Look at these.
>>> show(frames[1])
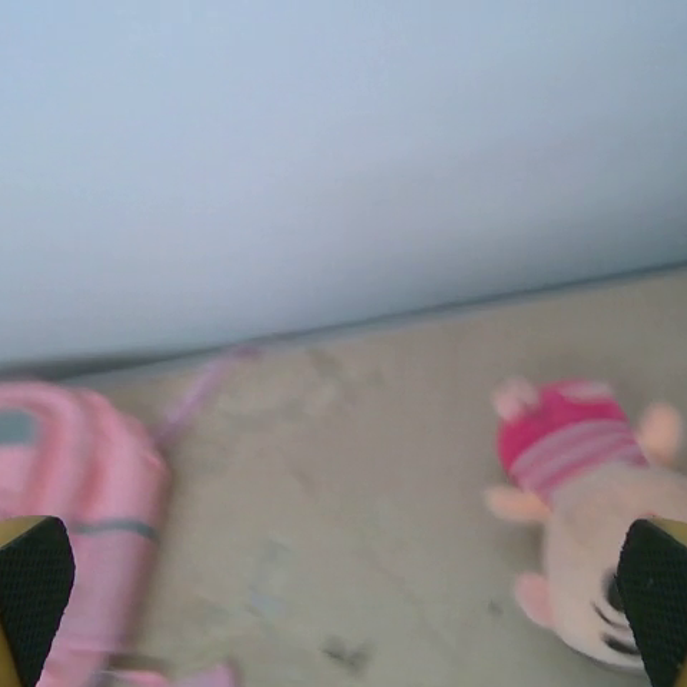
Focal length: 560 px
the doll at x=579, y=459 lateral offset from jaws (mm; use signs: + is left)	-136
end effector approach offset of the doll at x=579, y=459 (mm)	198
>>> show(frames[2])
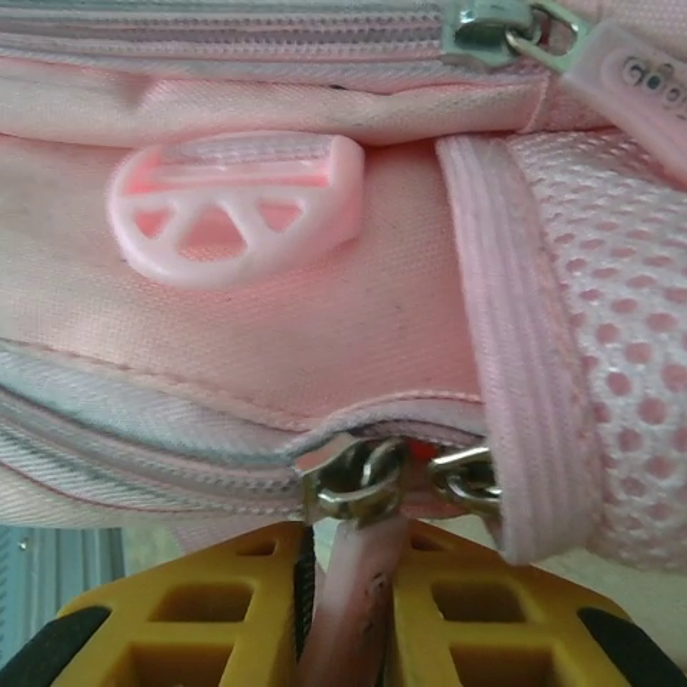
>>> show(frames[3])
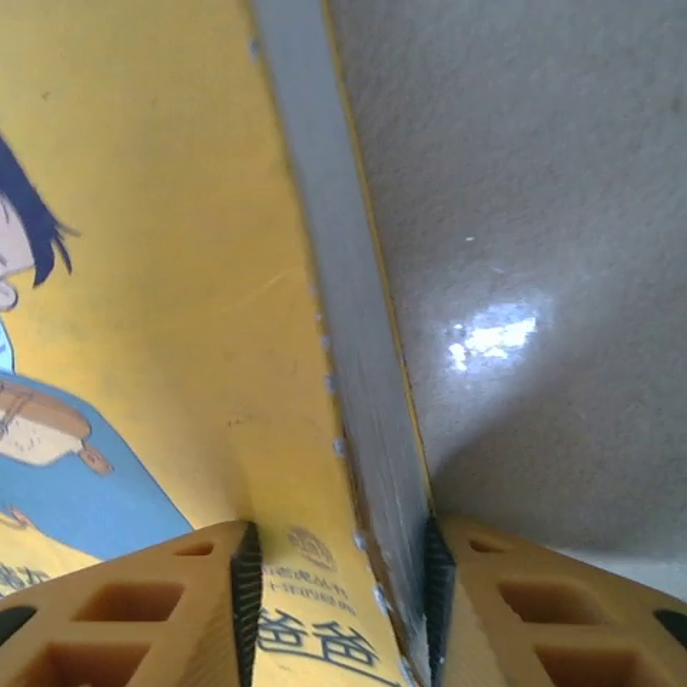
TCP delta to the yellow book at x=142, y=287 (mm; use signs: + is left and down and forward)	26, -49, -3
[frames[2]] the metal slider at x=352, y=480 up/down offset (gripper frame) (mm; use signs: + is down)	-25
